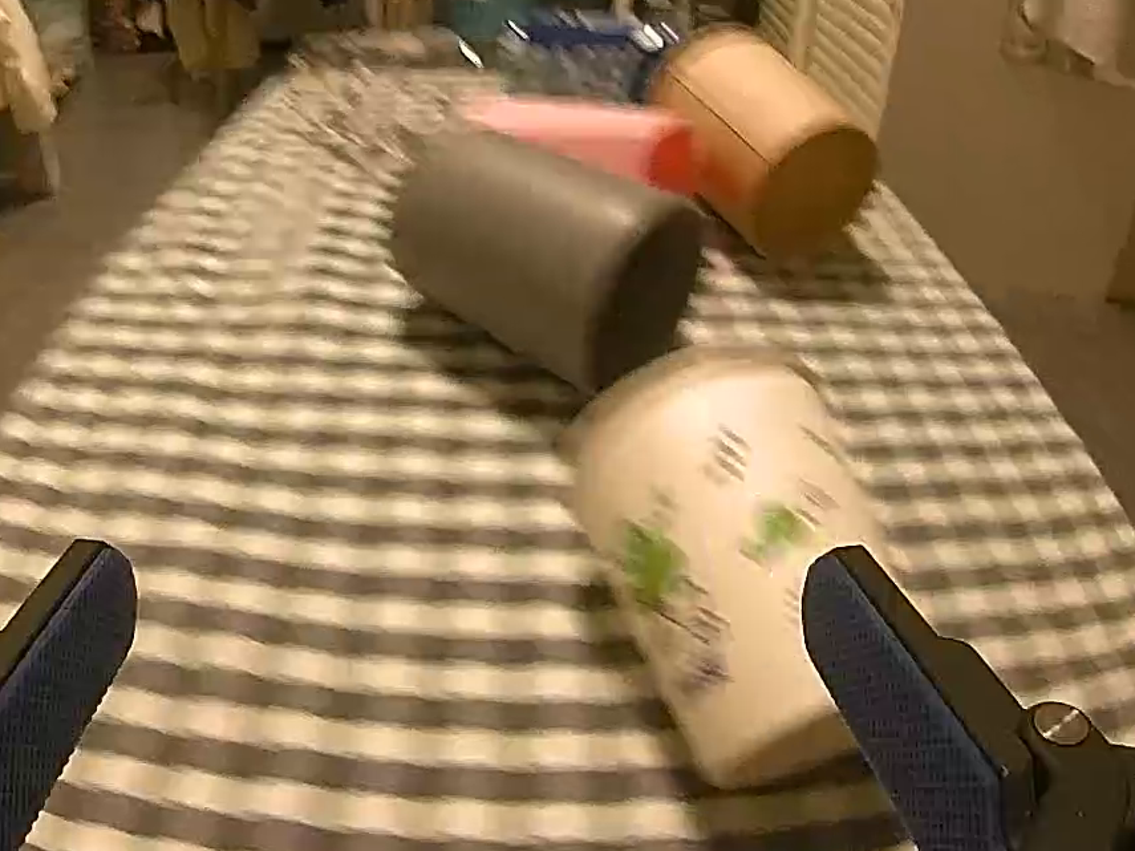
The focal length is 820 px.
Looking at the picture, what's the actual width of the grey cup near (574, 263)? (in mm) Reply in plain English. A grasp on the grey cup near (574, 263) requires a jaw opening of about 64 mm.
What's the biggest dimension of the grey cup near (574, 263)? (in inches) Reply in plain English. Judging from the image, the grey cup near (574, 263) is about 4.3 in long.
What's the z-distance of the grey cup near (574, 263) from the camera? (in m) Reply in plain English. The z-distance from the camera to the grey cup near (574, 263) is 0.241 m.
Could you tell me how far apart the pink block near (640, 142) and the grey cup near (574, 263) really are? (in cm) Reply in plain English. Going straight from the pink block near (640, 142) to the grey cup near (574, 263) covers 9.7 cm.
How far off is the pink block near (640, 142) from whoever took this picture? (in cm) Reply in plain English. Seen from the camera, the pink block near (640, 142) lies at a depth of 31.3 cm.
